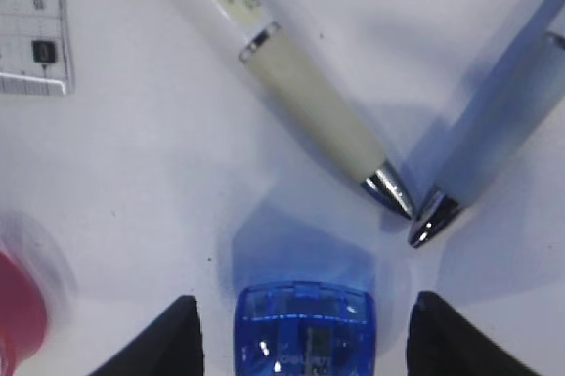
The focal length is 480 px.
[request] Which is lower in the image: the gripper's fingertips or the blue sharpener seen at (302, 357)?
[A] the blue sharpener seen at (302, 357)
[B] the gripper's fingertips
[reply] [A]
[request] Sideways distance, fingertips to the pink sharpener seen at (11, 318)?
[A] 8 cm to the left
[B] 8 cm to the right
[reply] [A]
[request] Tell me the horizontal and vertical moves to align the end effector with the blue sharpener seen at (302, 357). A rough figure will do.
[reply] 0 cm to the right / 1 cm down
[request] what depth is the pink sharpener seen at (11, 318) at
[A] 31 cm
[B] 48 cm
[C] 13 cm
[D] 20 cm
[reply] [C]
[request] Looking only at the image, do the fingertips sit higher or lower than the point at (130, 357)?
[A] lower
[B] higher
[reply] [B]
